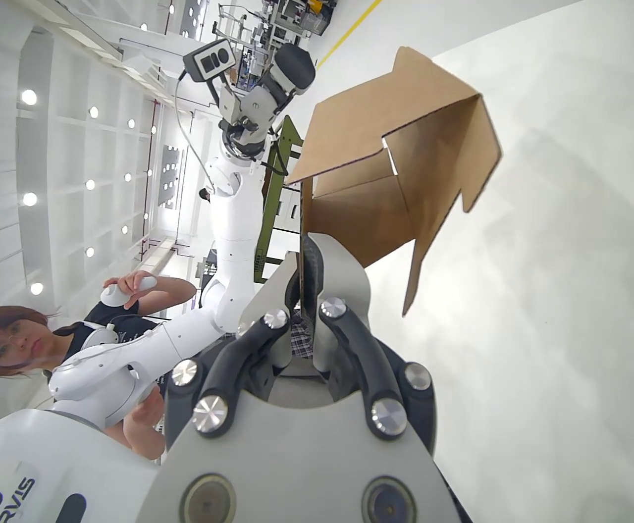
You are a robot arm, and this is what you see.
> How far is the spot at [540, 24] away from the spot at [371, 277]?
(1) 47.2 cm
(2) 10.3 cm
(3) 17.1 cm
(4) 28.4 cm
(1) 47.2 cm
> How far is the spot at [90, 36] away from the spot at [559, 307]?
(1) 281.7 cm
(2) 578.1 cm
(2) 578.1 cm
> How far is the spot at [114, 85] away from the spot at [309, 78]?
(1) 1007.6 cm
(2) 653.3 cm
(2) 653.3 cm
> Tell me how far into the scene the spot at [559, 307] sits, measured from the camera.
(1) 21.5 cm
(2) 39.2 cm
(1) 21.5 cm
> What's the camera's distance to the spot at [114, 85]?
(1) 306.0 cm
(2) 452.0 cm
(3) 667.5 cm
(2) 452.0 cm
> Depth to the spot at [260, 429], please.
(1) 5.5 cm
(2) 3.2 cm
(1) 5.5 cm
> Estimate depth: the spot at [90, 36].
(1) 152.9 cm
(2) 325.5 cm
(2) 325.5 cm
